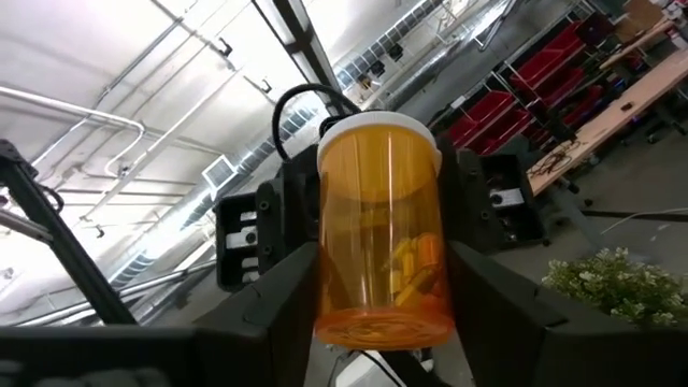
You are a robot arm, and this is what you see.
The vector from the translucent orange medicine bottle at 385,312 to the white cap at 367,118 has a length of 6cm.
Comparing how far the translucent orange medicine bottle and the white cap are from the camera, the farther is the white cap.
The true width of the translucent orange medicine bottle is 4cm.
